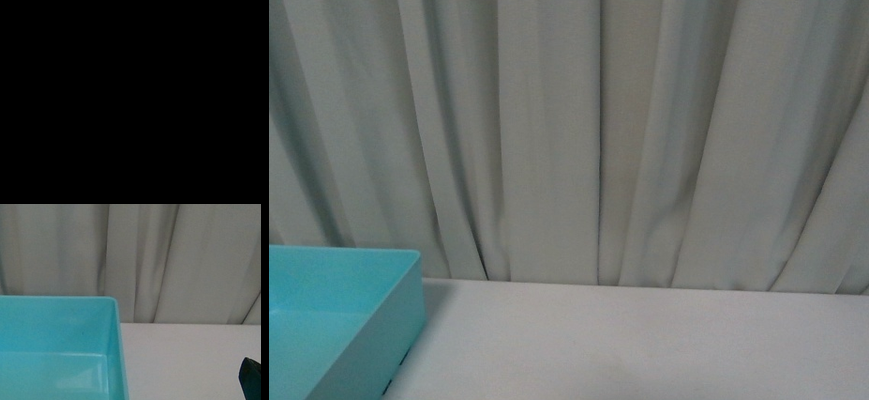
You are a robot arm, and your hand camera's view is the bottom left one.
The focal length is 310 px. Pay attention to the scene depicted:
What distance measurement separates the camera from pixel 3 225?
43.3 centimetres

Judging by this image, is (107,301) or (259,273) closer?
(107,301)

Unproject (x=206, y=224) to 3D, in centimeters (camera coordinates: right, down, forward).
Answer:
(10.6, -11.0, 44.9)

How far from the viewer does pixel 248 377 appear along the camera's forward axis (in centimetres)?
10.4

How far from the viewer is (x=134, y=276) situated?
48.8cm

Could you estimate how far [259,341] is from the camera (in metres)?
0.555

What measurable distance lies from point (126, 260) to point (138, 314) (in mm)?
118

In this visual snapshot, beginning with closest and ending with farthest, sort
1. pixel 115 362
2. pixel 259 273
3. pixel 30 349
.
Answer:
pixel 115 362 → pixel 30 349 → pixel 259 273

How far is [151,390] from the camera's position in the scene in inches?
17.00

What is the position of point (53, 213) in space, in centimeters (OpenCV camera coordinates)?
(-10.8, -12.4, 41.4)

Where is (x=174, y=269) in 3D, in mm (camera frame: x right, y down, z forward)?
(67, -50, 492)

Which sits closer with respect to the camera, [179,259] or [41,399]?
[41,399]

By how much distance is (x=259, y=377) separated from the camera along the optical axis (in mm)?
98

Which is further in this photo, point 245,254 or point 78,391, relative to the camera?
point 245,254

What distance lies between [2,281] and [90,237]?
16.5 cm

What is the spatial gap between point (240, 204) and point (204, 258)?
8.9cm

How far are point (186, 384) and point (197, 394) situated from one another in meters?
0.021

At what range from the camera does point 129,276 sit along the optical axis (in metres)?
0.489

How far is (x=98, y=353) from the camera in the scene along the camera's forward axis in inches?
18.42

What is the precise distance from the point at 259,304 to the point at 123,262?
0.257 meters

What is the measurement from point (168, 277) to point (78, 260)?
0.145m

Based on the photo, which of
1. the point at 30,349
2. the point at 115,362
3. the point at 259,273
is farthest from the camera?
the point at 259,273

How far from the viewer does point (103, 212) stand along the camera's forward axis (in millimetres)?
437
